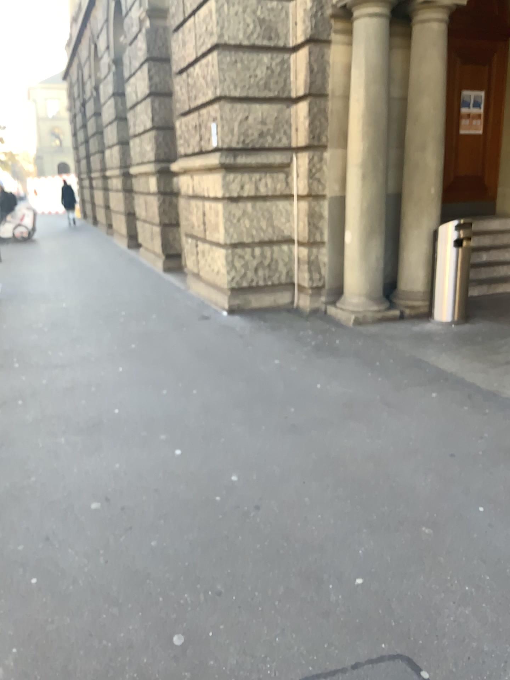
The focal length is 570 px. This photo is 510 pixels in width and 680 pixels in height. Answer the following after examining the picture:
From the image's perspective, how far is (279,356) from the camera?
16.0ft

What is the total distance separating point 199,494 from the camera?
2852mm

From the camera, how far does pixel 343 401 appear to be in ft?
13.0

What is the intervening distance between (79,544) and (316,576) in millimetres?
1017

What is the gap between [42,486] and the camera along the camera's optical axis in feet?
9.63

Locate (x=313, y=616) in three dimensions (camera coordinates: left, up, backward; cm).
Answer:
(-21, -102, -205)

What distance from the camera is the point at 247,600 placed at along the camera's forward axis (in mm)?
2127

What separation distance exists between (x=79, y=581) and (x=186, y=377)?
230cm

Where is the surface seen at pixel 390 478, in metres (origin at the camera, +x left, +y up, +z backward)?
(-0.71, -0.76, -2.96)

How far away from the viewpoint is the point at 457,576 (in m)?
2.25

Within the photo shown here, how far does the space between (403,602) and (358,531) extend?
1.46 feet

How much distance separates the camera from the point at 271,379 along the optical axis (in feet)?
14.3

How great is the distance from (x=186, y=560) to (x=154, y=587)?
19 cm

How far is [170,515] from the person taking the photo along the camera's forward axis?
2.67m

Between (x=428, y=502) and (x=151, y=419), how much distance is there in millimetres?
1812

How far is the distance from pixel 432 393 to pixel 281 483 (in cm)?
160

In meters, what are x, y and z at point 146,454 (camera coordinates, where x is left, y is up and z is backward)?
(0.62, -0.70, -3.27)

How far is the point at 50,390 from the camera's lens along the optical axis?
167 inches
